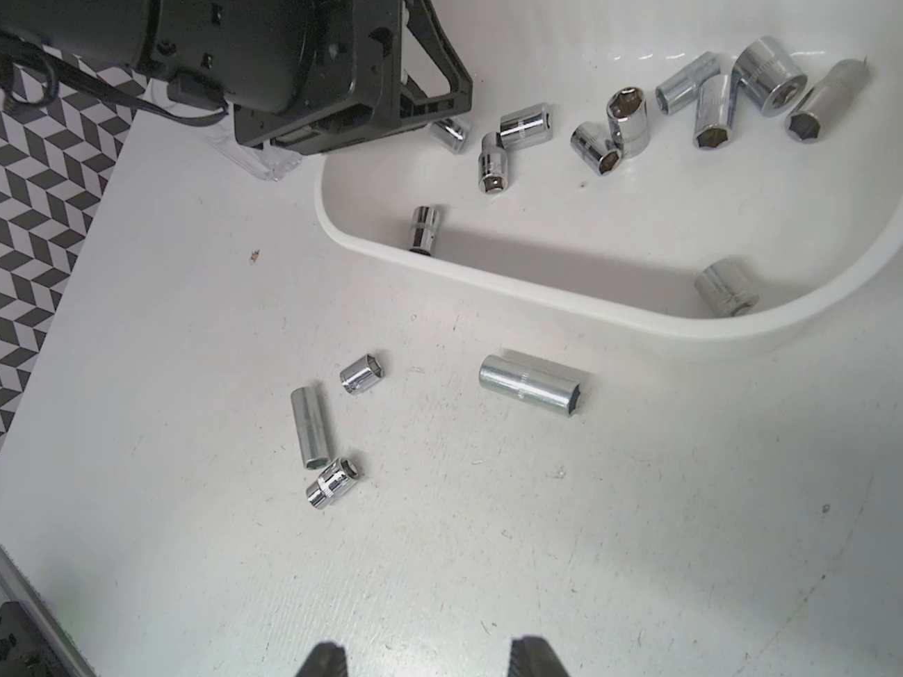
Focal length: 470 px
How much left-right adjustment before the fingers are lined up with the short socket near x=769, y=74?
To be in line with the short socket near x=769, y=74, the fingertips should slide 15.3 centimetres right.
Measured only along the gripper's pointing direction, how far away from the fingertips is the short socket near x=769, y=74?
The axial distance from the jaws to the short socket near x=769, y=74 is 16.7 centimetres.
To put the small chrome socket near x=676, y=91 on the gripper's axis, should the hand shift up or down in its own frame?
In the gripper's frame, pointing straight at the small chrome socket near x=676, y=91 requires the gripper to move up.
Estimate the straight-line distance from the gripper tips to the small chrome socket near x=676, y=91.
The small chrome socket near x=676, y=91 sits 25.4 centimetres from the gripper's fingertips.
